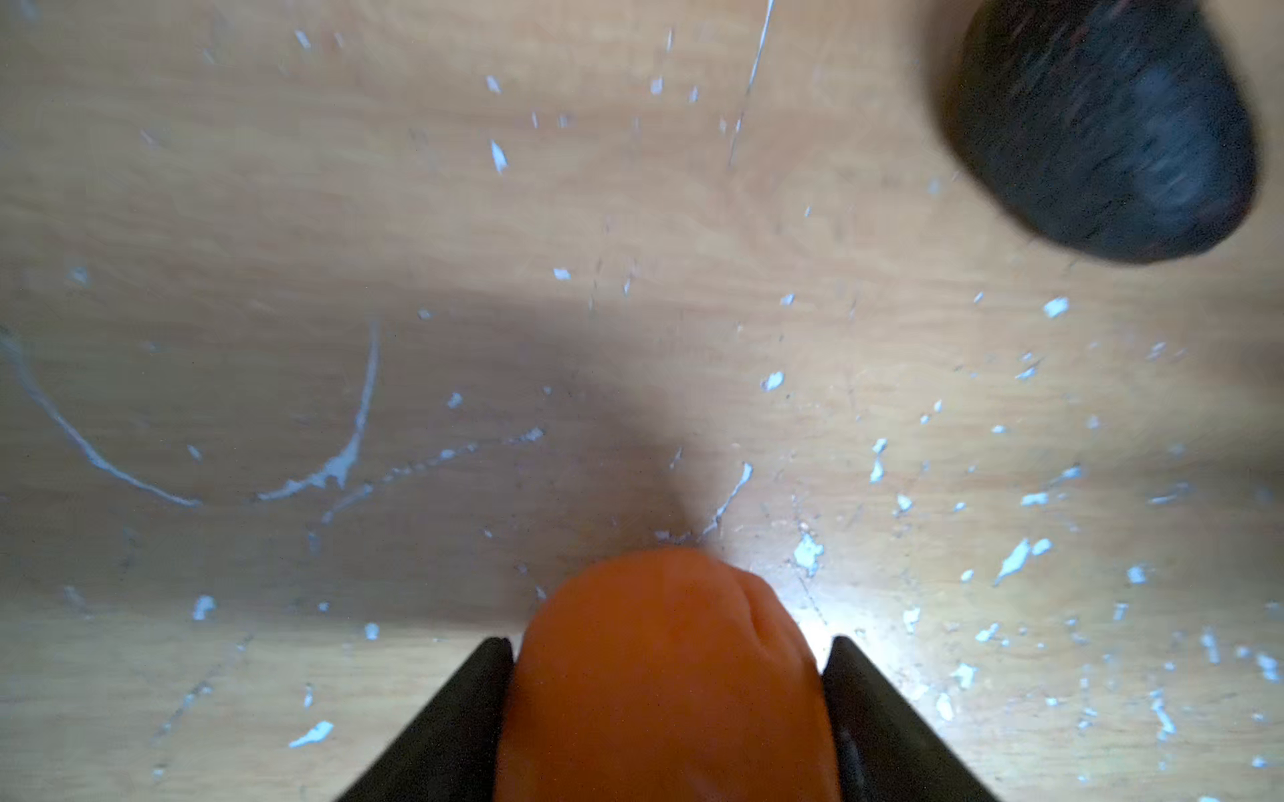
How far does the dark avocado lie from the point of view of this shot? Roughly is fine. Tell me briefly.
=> 0.11 m, roughly.
